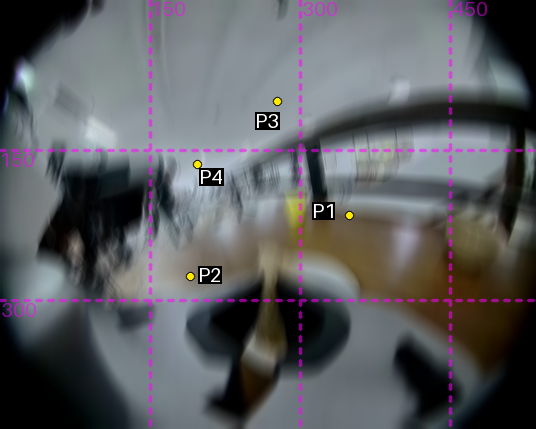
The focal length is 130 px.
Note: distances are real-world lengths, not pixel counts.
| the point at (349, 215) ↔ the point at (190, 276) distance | 0.42 metres. |
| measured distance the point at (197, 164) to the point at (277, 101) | 3.44 metres. |
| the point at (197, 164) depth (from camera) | 3.80 metres. |
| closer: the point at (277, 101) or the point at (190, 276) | The point at (190, 276). |
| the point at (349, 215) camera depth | 0.31 metres. |
